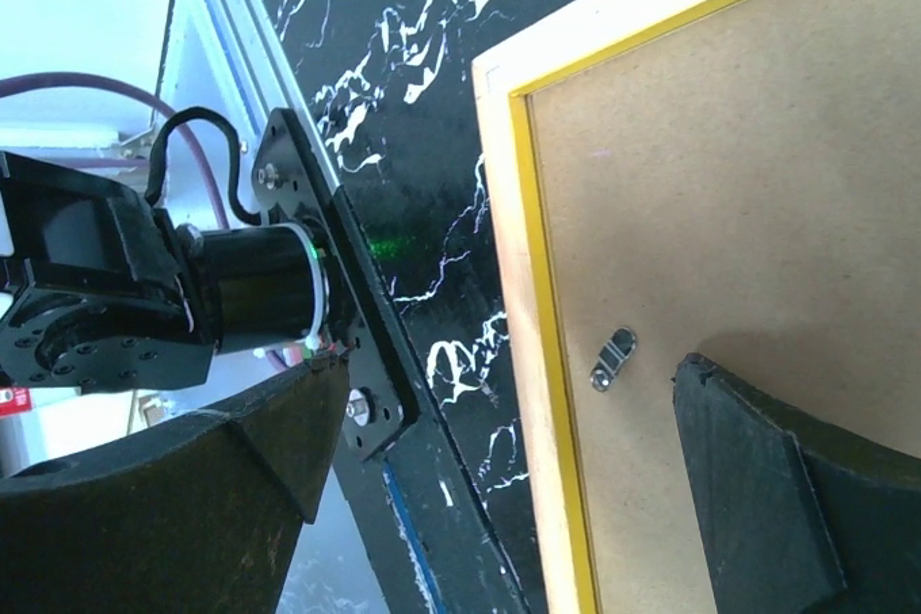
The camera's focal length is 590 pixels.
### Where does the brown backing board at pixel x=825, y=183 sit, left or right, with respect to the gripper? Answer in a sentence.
The side of the gripper that the brown backing board is on is the right.

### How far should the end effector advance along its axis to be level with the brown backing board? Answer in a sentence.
The brown backing board lies ahead of the gripper tips, along the gripper axis, by 0.6 inches.

